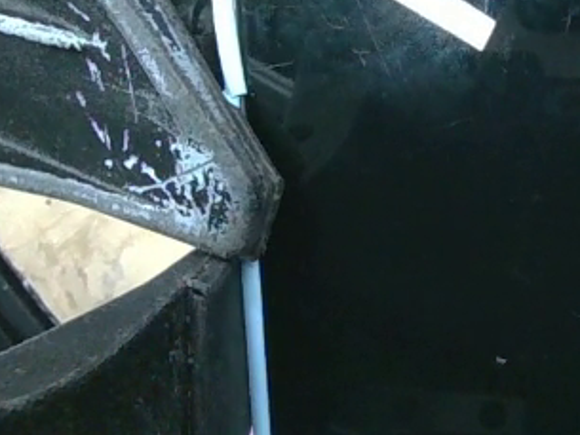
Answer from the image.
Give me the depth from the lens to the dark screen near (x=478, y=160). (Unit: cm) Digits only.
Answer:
11.5
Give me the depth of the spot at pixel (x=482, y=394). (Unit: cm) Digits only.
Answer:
12.4
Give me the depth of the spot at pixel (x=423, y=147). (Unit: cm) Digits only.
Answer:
11.7
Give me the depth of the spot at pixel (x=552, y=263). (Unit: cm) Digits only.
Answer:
11.6
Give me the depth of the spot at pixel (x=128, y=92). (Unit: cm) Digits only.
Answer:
12.1
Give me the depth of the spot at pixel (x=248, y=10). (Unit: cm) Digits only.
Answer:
12.0
